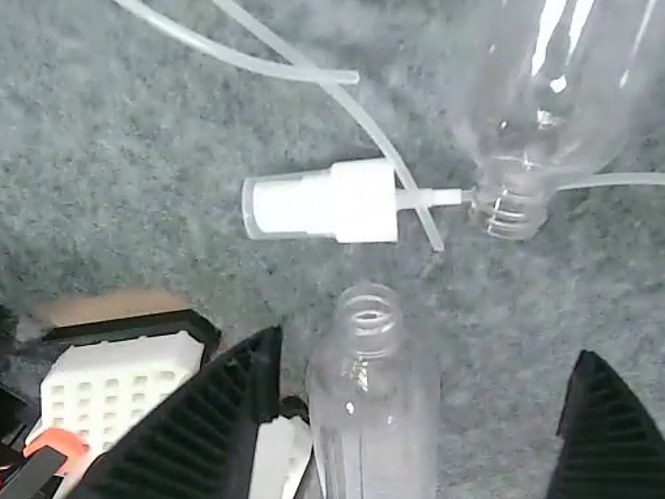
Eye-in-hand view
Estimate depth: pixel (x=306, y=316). About 203 mm.
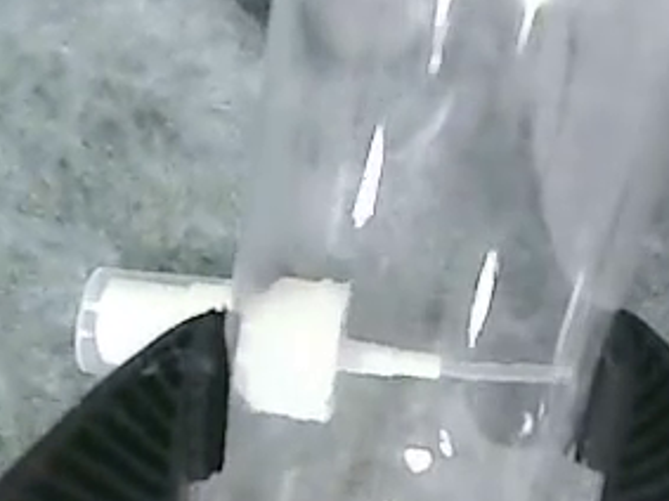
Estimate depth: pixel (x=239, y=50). About 167 mm.
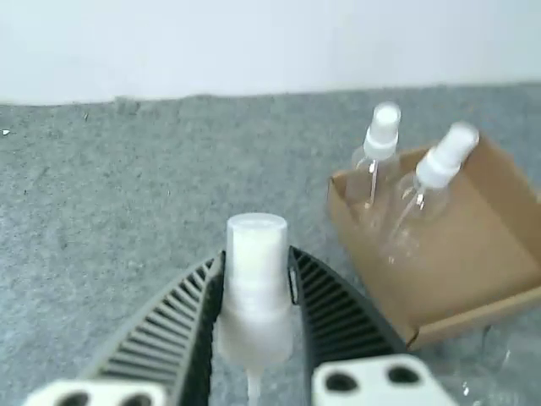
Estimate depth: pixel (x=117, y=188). About 396 mm.
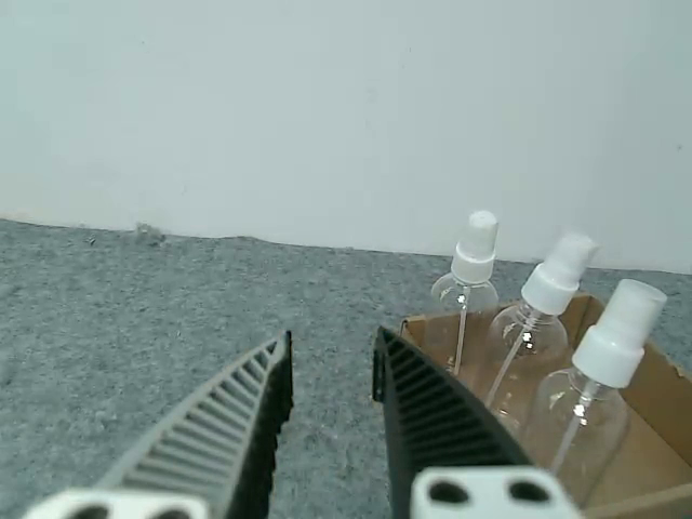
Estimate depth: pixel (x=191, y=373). About 432 mm.
